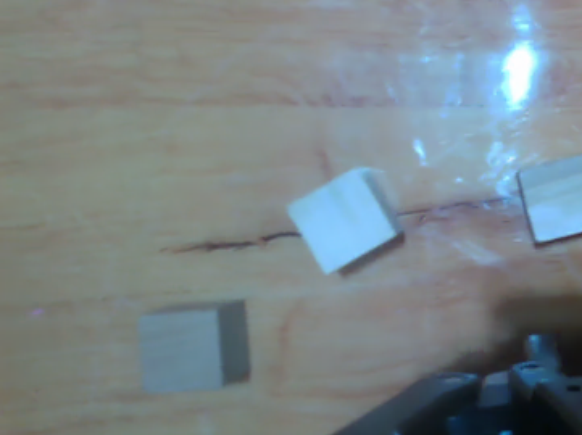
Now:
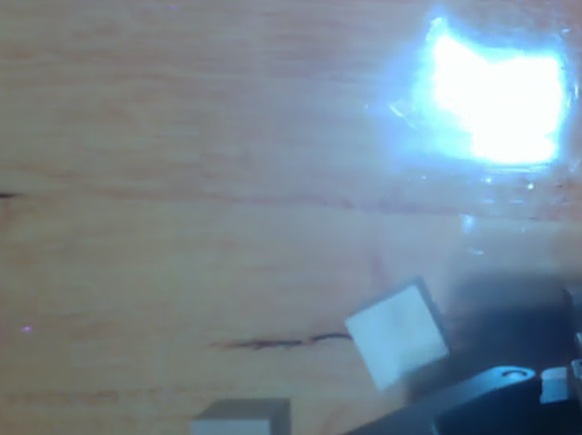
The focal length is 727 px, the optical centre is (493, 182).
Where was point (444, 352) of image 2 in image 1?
[394, 234]
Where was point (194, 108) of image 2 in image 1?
[130, 12]
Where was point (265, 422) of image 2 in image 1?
[212, 314]
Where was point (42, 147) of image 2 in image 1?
out of view
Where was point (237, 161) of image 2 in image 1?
[176, 63]
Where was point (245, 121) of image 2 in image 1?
[182, 22]
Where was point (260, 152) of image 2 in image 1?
[198, 52]
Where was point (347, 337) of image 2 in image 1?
[297, 234]
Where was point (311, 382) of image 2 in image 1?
[264, 283]
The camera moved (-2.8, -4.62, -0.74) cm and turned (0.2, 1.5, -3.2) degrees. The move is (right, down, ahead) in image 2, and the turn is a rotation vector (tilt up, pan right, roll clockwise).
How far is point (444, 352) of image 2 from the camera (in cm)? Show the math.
Match in image 1: (394, 234)
Lens distortion: small
Without the rotation = (394, 234) rotated by (-0.2, -1.5, 3.2) degrees = (372, 231)
Shift in y = 231 - 352 = -121 px
Pixels from centre = 231 - 182 = 49 px
Depth = (focal length * move down - pixels from centre * move ahead) / shift = (727 * (-4.62) - 49 * (-0.74)) / (-121) = (-3358.74 - (-36.26)) / (-121) = -3322.48 / (-121) = 27.5 cm
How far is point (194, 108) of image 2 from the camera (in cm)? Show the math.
Match in image 1: (130, 12)
Lens distortion: small
Without the rotation = (130, 12) rotated by (-0.2, -1.5, 3.2) degrees = (116, -8)
Shift in y = -8 - 108 = -116 px
Pixels from centre = -8 - 182 = -190 px
Depth = (focal length * move down - pixels from centre * move ahead) / shift = (727 * (-4.62) - (-190) * (-0.74)) / (-116) = (-3358.74 - 140.6) / (-116) = -3499.34 / (-116) = 30.2 cm
